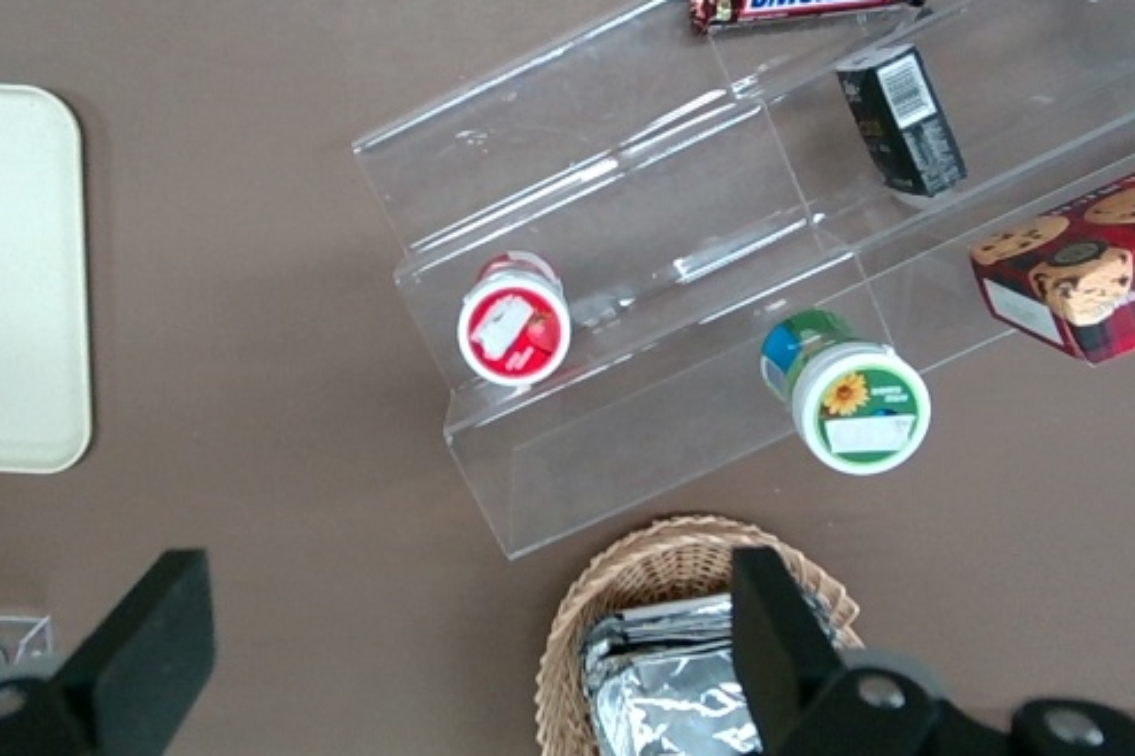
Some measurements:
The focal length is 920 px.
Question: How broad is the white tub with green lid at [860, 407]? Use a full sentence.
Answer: The breadth of the white tub with green lid at [860, 407] is about 1.9 inches.

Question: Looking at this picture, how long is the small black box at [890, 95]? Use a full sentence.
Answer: Physically, the small black box at [890, 95] is about 3.1 inches in length.

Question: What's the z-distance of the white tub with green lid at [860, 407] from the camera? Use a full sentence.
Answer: The z-distance from the camera to the white tub with green lid at [860, 407] is 14.0 inches.

